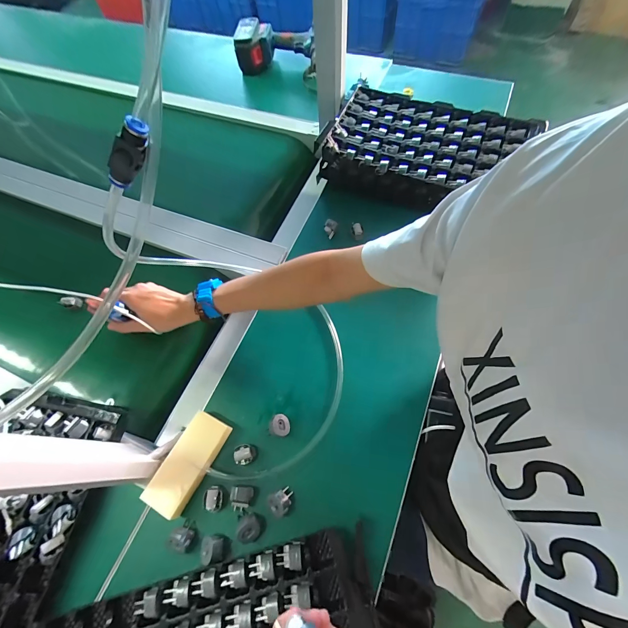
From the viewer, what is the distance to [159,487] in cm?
37.5

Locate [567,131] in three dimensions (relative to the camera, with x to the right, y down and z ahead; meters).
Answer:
(0.166, -0.120, 0.200)

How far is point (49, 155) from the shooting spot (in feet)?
4.23

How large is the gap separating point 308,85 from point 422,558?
100.1 cm

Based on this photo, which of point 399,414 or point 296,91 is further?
point 296,91

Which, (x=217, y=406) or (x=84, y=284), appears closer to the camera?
(x=217, y=406)

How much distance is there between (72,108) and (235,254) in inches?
38.80

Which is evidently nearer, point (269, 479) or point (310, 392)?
point (269, 479)

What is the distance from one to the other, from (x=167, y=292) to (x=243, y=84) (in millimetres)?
685

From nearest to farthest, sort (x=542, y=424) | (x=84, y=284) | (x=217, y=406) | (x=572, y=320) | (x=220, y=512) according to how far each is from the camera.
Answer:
(x=572, y=320), (x=542, y=424), (x=220, y=512), (x=217, y=406), (x=84, y=284)

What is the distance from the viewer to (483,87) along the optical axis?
883 millimetres

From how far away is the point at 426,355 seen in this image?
1.419 feet

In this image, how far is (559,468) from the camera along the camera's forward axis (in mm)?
217

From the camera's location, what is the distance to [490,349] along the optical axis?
0.27 metres

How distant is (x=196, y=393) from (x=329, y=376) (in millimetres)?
211

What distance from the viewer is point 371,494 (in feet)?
1.29

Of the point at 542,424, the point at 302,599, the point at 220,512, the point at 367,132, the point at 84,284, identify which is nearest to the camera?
the point at 542,424

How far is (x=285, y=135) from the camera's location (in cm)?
70.8

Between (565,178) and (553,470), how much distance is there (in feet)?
0.66

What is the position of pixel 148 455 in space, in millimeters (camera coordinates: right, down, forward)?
(-219, 186, 402)

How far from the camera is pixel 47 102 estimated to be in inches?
40.37

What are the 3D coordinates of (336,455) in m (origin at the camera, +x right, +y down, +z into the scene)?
(0.031, 0.192, 0.415)

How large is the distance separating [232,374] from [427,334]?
0.29 m
